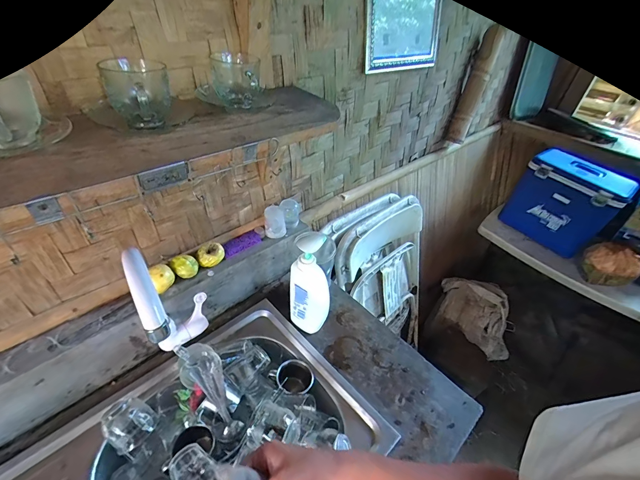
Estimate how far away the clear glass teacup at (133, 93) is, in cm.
41.6
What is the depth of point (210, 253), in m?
0.645
